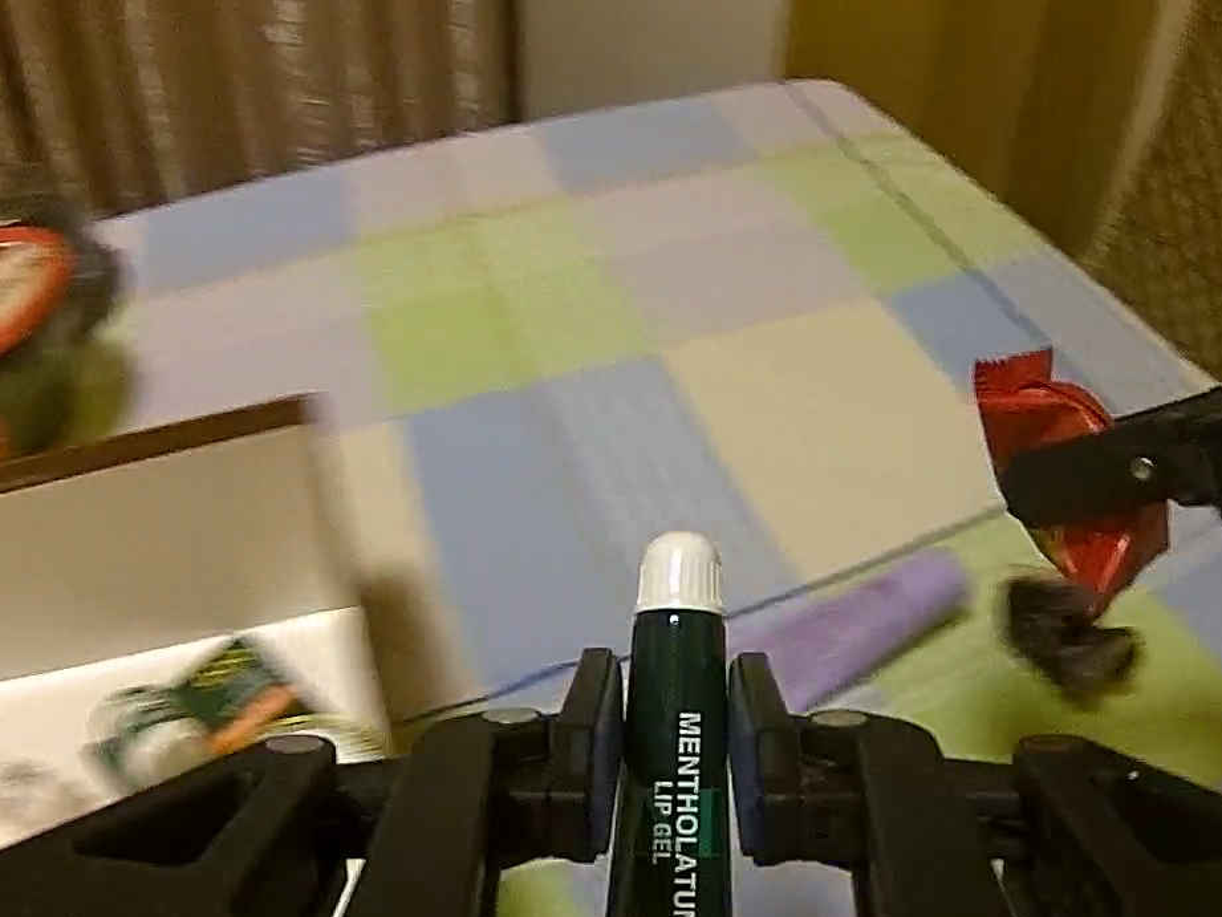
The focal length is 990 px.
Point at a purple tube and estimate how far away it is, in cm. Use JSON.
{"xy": [859, 636], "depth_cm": 38.1}
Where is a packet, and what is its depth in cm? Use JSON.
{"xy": [1018, 408], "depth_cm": 21.3}
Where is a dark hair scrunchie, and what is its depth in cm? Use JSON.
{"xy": [1064, 646], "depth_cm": 37.2}
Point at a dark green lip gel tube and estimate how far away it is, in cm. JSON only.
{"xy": [677, 727], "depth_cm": 13.4}
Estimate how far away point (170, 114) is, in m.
1.360
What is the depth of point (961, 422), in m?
0.504
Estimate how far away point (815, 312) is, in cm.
56.7
